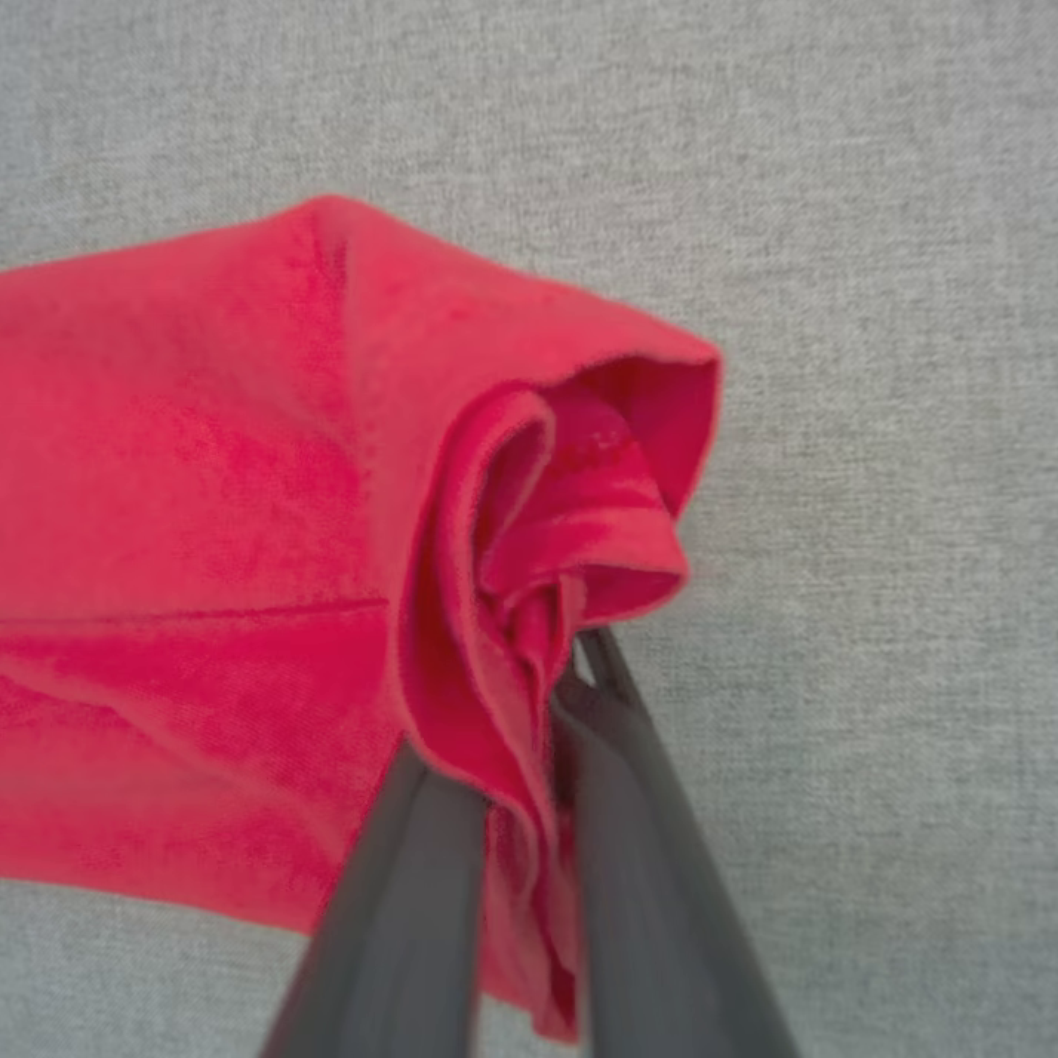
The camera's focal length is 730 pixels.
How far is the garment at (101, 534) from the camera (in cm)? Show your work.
Actual span ≈ 14.6 cm
Opposite edges: (32, 879), (161, 243)
Span in pixels = √((161 - 32)² + (879 - 243)²) = 649 px
Distance from the camera = focal length · actual span / span in pixels = 730 · 14.6 / 649 = 16.4 cm
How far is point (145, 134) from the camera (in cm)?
15.9
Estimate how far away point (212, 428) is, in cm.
14.8
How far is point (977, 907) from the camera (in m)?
0.125
